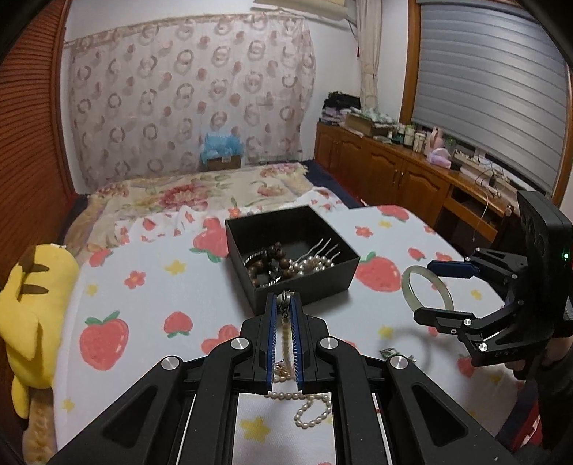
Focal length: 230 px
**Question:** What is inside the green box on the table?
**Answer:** The box on the table is black, not green, and it holds beaded items and some silvery pieces.

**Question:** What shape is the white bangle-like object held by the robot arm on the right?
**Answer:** Round

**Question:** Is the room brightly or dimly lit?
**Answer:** The room is brightly lit.

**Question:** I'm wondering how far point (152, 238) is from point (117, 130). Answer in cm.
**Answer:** Approx. 149.7 centimetres.

